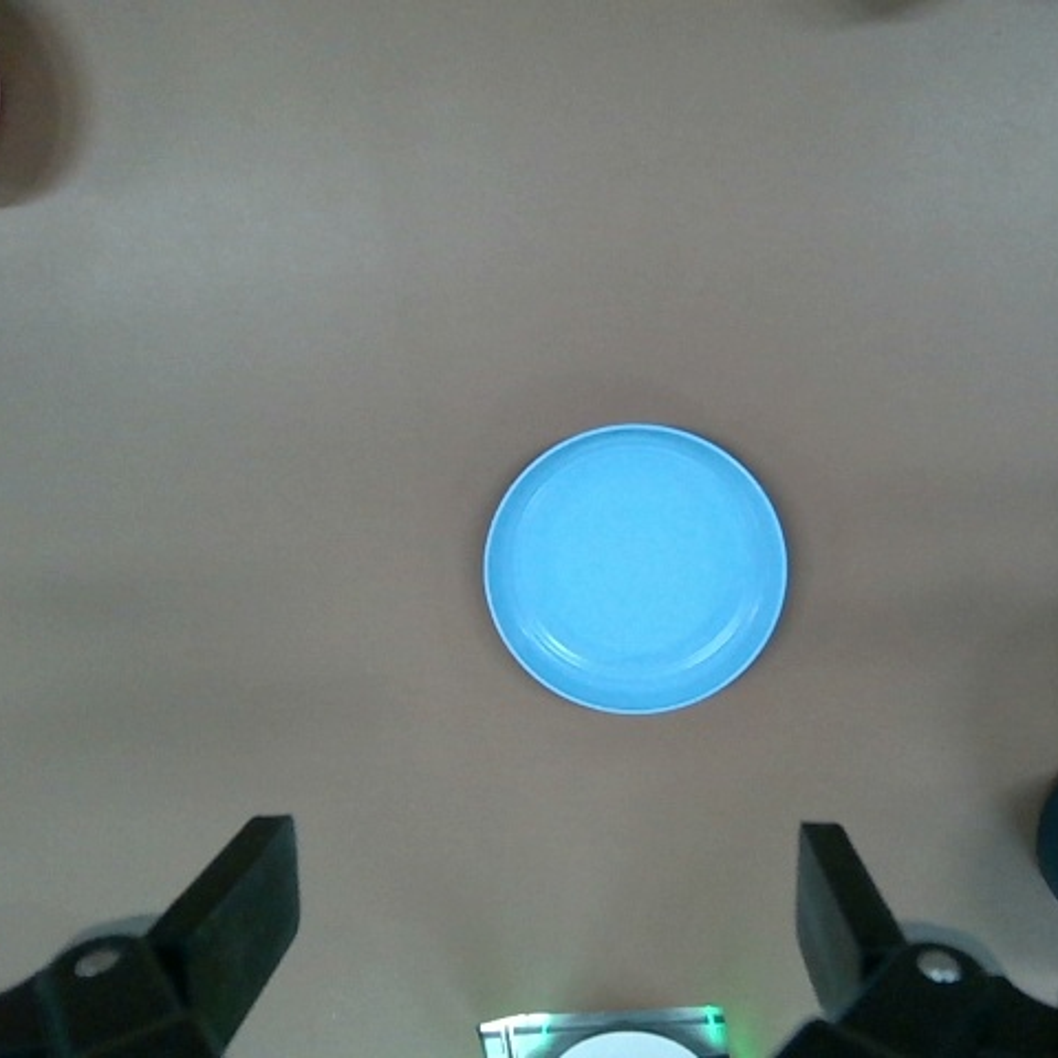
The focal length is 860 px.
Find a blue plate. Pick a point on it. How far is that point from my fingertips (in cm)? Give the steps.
Where the fingertips would meet: pixel (555, 843), depth ~ 16.4 cm
Blue plate: pixel (638, 552), depth ~ 56.9 cm
Ahead = object depth - fingertip depth = 56.9 - 16.4 = 40.5 cm
Right of the fingertips ~ 2.8 cm
Down from the fingertips ~ -4.7 cm
Straight-line distance = sqrt(ahead**2 + right**2 + down**2) = sqrt(40.5**2 + 2.8**2 + (-4.7)**2) = 40.9 cm
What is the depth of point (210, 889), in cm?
12.4
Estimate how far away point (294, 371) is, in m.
0.553
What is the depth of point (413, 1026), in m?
0.675
